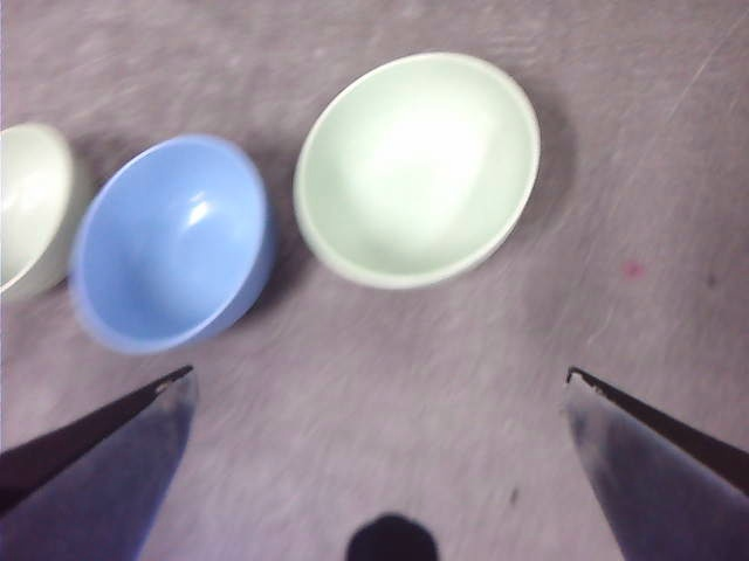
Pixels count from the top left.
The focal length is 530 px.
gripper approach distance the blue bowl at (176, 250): 25.8 cm
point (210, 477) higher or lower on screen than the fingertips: Lower
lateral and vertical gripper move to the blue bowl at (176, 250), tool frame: Left by 15.0 cm, then down by 4.7 cm
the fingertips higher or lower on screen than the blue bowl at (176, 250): Lower
